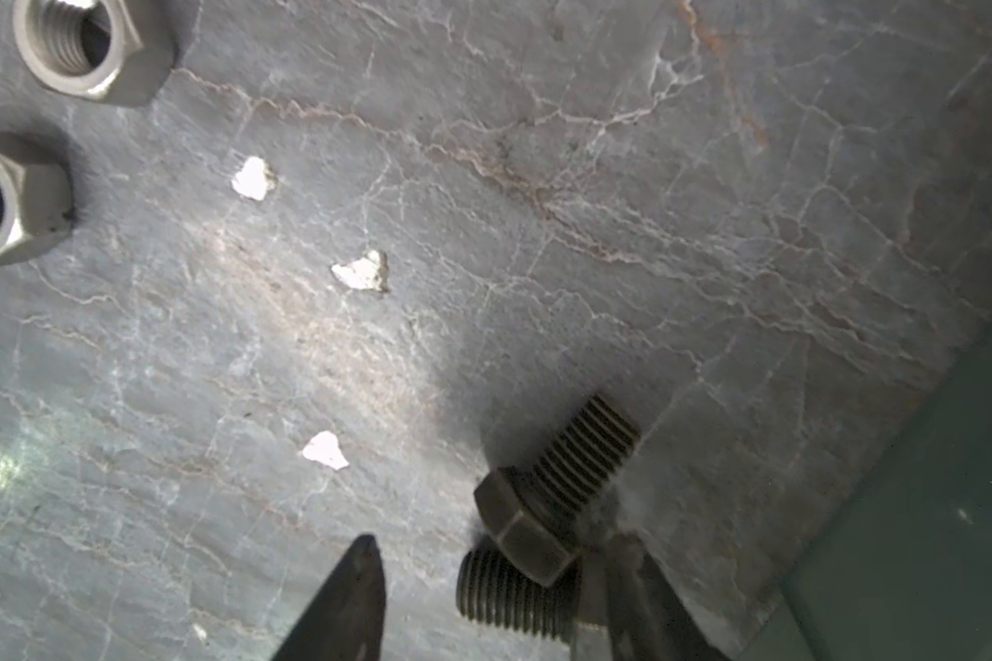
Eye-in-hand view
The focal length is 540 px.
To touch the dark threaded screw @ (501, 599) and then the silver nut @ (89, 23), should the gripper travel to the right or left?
Left
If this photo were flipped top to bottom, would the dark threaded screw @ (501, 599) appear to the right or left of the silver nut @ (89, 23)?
Right
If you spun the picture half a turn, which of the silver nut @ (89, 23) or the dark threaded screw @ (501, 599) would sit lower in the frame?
The silver nut
